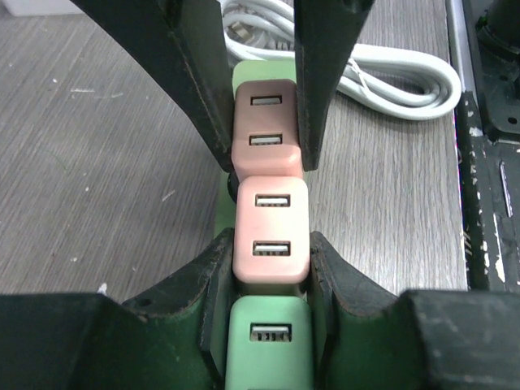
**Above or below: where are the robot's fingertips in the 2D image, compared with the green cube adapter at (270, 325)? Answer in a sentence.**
In the 2D image, the robot's fingertips are above the green cube adapter at (270, 325).

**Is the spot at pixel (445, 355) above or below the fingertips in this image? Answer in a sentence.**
In the image, the spot at pixel (445, 355) is below the fingertips.

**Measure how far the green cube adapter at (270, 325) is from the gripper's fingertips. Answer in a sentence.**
The green cube adapter at (270, 325) lies roughly 48 millimetres from the fingertips.

